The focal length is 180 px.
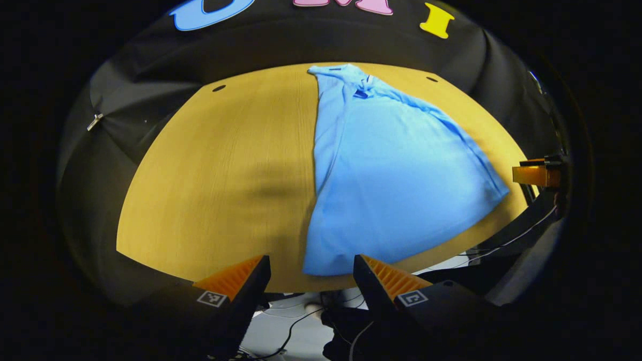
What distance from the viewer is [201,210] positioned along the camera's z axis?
0.201 m

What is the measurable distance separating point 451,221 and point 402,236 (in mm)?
87

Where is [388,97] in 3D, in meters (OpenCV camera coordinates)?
(0.166, -0.226, 0.348)

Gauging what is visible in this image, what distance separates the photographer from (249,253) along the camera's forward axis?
0.556 ft

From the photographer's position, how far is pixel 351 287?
15.0 cm

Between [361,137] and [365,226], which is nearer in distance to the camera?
[365,226]

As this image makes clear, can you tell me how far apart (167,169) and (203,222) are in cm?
18.9

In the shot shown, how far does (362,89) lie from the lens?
1.159 feet

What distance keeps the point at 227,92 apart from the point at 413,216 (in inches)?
23.77

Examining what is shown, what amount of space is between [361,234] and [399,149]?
0.536 feet

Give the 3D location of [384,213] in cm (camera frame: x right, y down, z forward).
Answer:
(7.7, 4.4, 19.3)

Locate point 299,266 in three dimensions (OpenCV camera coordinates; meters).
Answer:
(-0.023, 0.107, 0.164)

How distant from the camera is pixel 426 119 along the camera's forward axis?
30.2cm

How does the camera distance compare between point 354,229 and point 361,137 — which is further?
point 361,137

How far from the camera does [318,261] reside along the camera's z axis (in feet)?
0.534

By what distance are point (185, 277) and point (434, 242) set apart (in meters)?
0.333

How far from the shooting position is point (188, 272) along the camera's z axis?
0.480 ft

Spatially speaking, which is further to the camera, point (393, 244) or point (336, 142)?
point (336, 142)

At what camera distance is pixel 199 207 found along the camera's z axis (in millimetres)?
203

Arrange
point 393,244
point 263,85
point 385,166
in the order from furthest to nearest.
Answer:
point 263,85
point 385,166
point 393,244

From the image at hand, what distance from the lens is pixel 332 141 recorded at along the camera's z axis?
259 mm

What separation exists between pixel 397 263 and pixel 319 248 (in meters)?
0.093

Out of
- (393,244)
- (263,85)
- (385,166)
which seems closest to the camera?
(393,244)
